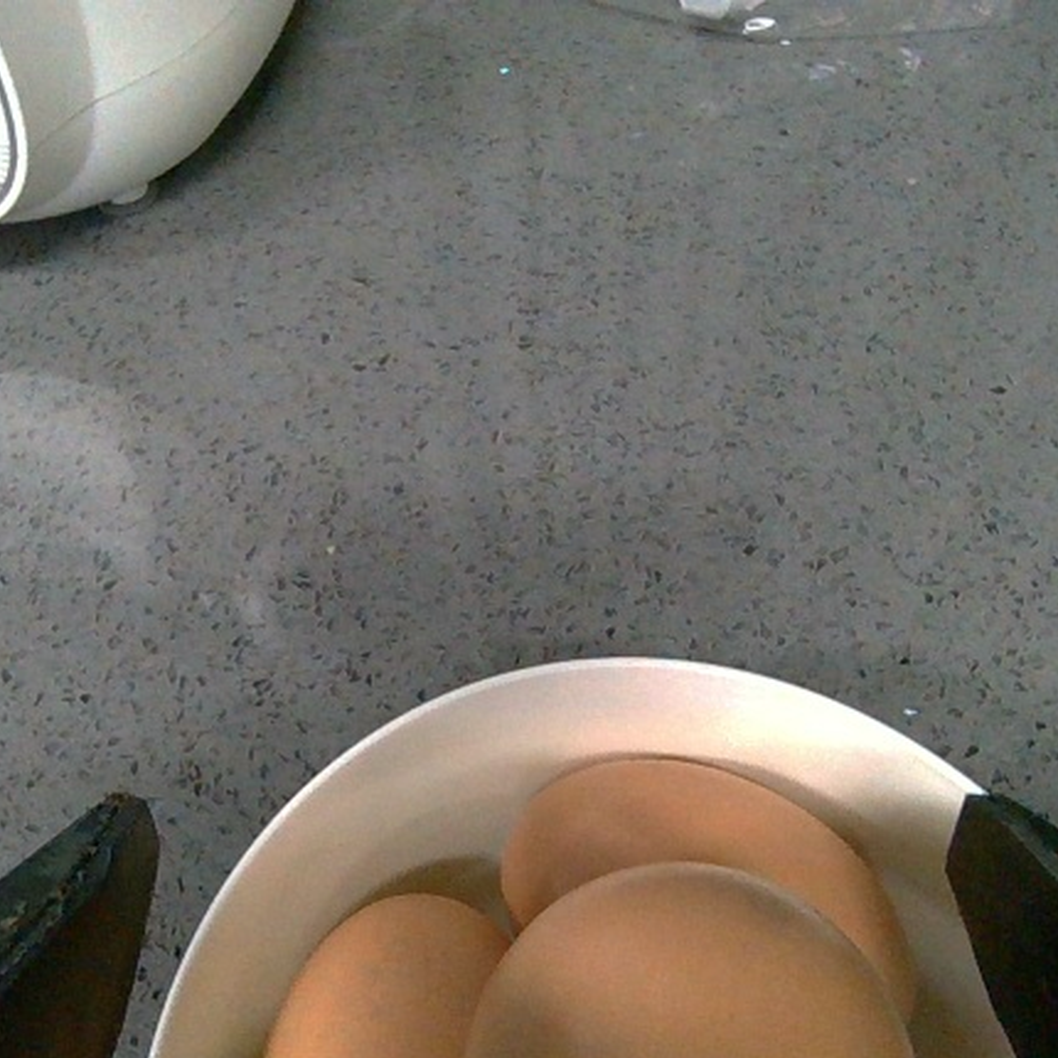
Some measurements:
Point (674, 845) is 0.043 m above the work surface.
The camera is 0.167 m above the work surface.
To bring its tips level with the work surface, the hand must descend 0.070 m.
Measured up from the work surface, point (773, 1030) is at 0.057 m.
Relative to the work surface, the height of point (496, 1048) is 0.049 m.
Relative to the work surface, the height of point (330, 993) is 0.042 m.
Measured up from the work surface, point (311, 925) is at 0.037 m.
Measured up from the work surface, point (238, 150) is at 0.000 m.
